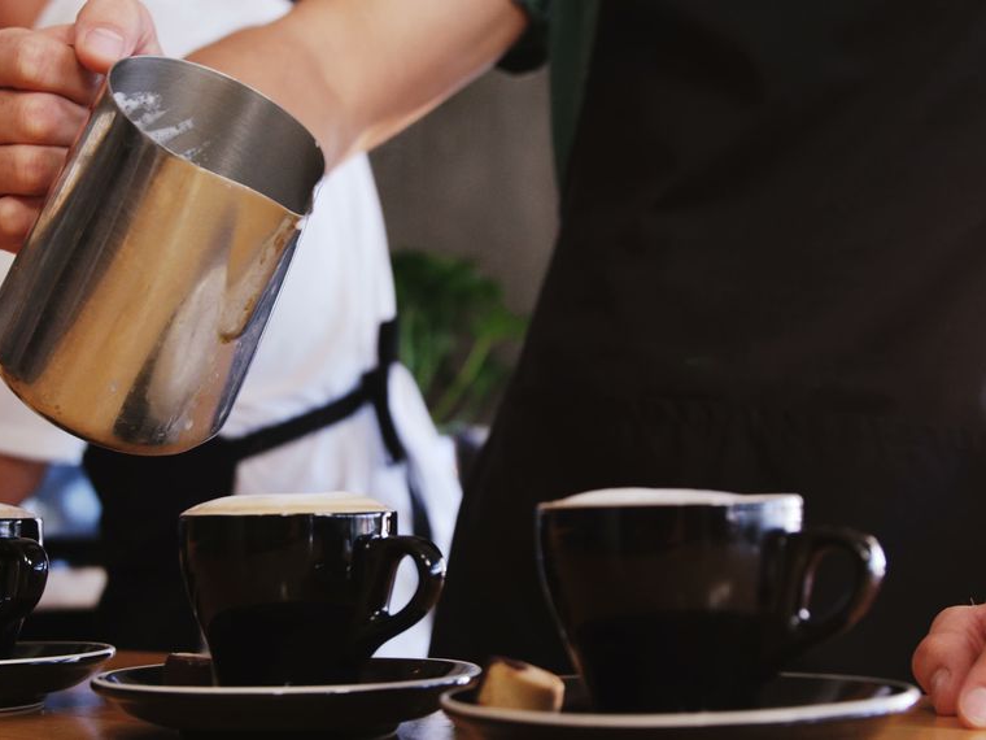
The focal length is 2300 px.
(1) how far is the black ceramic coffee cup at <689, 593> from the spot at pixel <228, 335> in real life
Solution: About 21.7 centimetres, straight-line.
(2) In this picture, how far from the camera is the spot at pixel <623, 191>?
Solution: Looks like 123.8 centimetres.
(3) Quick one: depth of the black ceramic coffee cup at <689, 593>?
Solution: About 72.6 centimetres.
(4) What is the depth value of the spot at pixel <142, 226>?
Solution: Depth: 83.5 centimetres.
